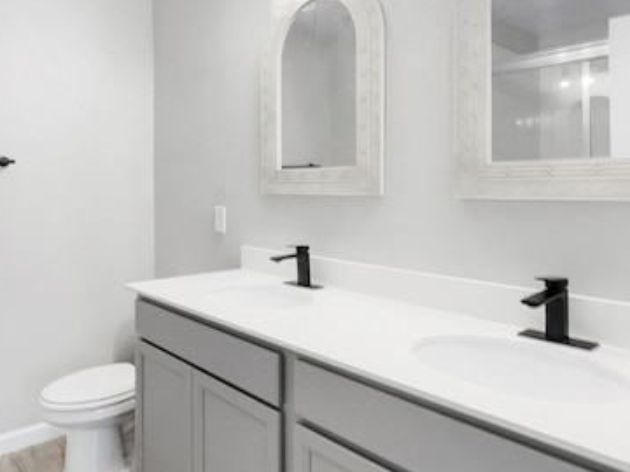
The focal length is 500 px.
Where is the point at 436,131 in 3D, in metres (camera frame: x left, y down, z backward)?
(-0.35, -0.31, -1.55)

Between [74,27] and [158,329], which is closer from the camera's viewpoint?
[158,329]

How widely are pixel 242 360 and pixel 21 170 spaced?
167cm

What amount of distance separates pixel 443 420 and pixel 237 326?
0.60m

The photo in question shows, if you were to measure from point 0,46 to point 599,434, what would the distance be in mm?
2618

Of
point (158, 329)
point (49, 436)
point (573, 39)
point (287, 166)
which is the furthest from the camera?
point (49, 436)

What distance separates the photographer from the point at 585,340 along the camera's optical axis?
1.26 metres

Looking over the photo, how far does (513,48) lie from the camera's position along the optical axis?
1389mm

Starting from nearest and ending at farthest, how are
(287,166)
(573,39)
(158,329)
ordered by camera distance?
(573,39), (158,329), (287,166)

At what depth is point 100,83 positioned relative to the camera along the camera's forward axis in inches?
99.9

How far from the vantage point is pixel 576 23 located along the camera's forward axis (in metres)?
1.29

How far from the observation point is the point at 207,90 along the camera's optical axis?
2.39 meters

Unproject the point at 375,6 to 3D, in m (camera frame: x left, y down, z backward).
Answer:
(-0.19, -0.74, -1.68)

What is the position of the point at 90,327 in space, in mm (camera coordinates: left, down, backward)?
(1190, 485, -2526)

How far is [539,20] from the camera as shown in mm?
1348

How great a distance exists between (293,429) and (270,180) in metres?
1.11

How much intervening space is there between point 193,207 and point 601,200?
5.89 ft

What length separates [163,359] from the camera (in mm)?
1645

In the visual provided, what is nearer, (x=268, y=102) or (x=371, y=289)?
(x=371, y=289)

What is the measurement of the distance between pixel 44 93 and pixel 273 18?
46.9 inches

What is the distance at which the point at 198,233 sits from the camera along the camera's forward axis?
2478 mm

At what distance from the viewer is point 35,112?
2310 millimetres

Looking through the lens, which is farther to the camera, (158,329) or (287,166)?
(287,166)
